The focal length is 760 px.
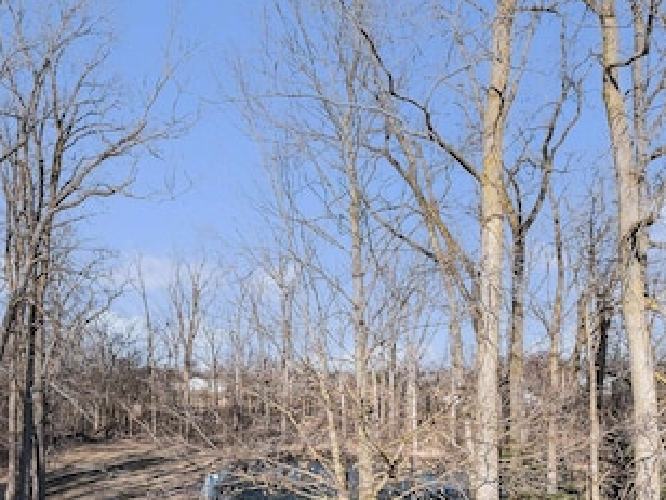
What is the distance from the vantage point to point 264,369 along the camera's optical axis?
34.6ft

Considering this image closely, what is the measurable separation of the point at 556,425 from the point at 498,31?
4.97 m

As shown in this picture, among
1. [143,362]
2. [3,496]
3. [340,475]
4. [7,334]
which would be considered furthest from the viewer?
[143,362]

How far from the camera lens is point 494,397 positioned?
794cm

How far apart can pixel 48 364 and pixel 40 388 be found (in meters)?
4.61

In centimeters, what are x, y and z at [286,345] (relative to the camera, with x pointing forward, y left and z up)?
(909, 57, -116)

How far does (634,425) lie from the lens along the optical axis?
8.64 m

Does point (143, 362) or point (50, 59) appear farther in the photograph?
point (143, 362)

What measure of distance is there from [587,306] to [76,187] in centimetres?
908

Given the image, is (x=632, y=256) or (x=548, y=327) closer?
(x=632, y=256)

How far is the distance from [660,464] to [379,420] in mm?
3124

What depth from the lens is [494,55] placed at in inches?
337

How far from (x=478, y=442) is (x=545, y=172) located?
25.3 feet

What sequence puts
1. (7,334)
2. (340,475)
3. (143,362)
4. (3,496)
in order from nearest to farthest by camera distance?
(340,475) → (7,334) → (3,496) → (143,362)

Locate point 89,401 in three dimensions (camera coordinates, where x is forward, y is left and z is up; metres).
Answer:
(27.62, 9.15, -5.69)

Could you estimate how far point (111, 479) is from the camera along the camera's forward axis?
62.6 feet

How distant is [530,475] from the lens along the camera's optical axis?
29.7ft

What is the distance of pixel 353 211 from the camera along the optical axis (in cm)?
890

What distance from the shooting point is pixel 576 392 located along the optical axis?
35.3 ft

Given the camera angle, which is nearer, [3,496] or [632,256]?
[632,256]

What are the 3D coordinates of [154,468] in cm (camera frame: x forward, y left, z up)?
(2053, 498, -609)

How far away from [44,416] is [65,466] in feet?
22.7

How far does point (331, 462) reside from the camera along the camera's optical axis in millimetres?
8770
